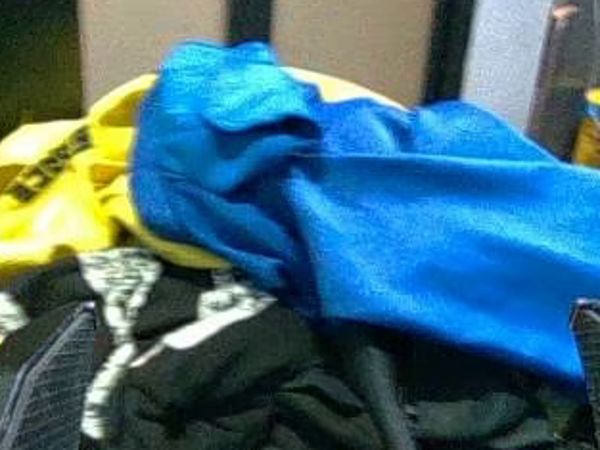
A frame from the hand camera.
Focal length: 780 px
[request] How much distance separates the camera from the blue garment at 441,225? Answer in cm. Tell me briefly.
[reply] From the lens, the blue garment at 441,225 is about 30.4 cm away.
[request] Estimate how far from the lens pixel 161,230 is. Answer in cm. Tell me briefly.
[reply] From where the picture was taken, pixel 161,230 is about 34.2 cm away.
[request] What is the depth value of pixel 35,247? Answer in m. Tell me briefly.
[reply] Looking through the camera, pixel 35,247 is about 0.356 m away.
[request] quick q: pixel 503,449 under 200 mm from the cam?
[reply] No.
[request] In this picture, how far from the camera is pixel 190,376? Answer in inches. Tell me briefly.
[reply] The z-distance from the camera to pixel 190,376 is 11.7 in.
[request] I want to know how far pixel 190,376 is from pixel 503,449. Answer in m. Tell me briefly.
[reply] In the real scene, pixel 190,376 and pixel 503,449 are separated by 0.120 m, point to point.
